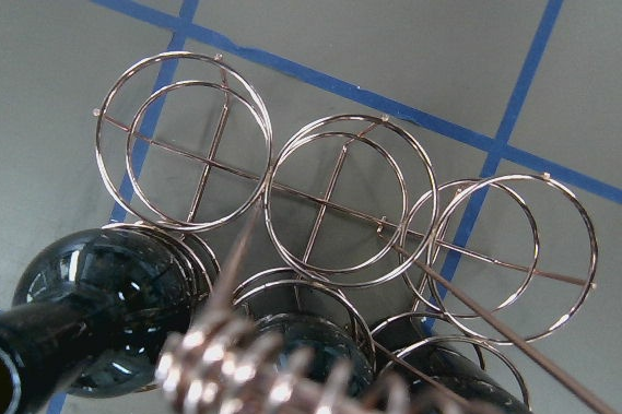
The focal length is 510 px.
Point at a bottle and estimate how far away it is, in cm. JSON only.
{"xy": [98, 300], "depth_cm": 18.4}
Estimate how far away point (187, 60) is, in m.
0.349
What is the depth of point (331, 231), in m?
0.362
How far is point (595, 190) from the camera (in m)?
0.360
